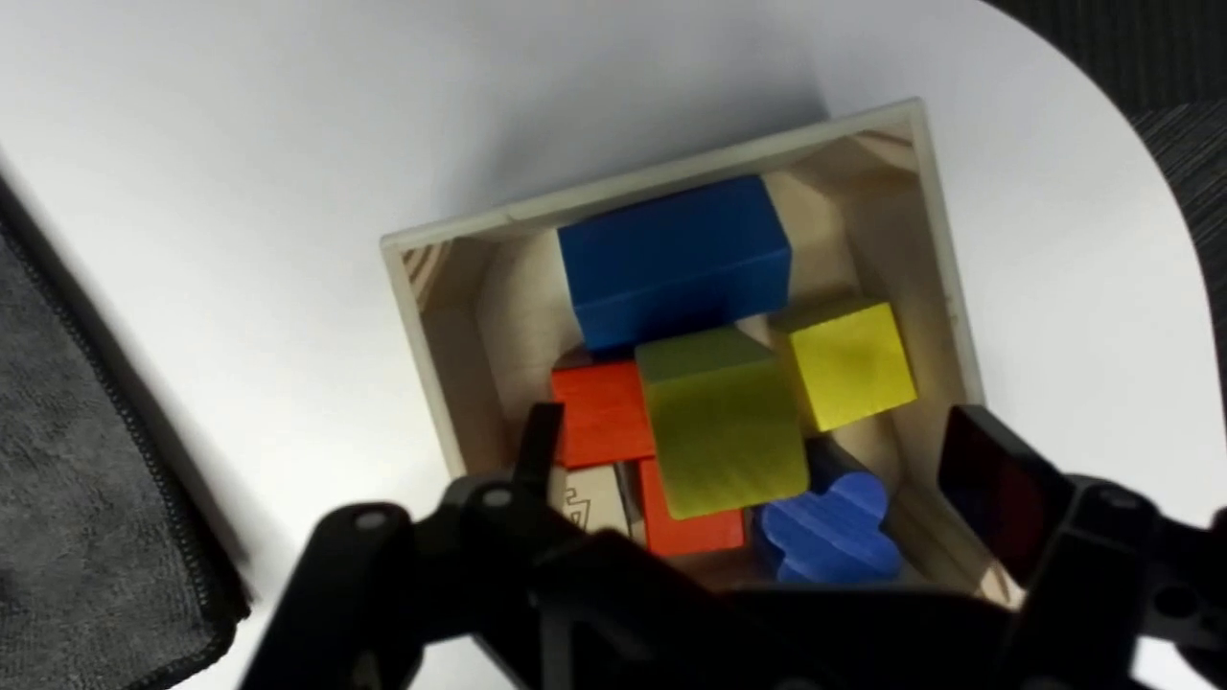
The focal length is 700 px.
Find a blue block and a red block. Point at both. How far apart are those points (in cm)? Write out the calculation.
Blue block: at (675, 262), depth: about 19.0 cm
Red block: at (607, 429), depth: about 20.3 cm
Gap in the image plane: about 5.0 cm
Depth gap = 20.3 - 19.0 = 1.3 cm
Straight-line distance = sqrt(gap in the image plane^2 + depth gap^2) = sqrt(5.0^2 + 1.3^2) = 5.2 cm
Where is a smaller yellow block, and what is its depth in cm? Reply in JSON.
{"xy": [841, 353], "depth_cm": 20.1}
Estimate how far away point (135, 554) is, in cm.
22.0
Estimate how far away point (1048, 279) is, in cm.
23.1
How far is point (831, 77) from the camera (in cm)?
22.2
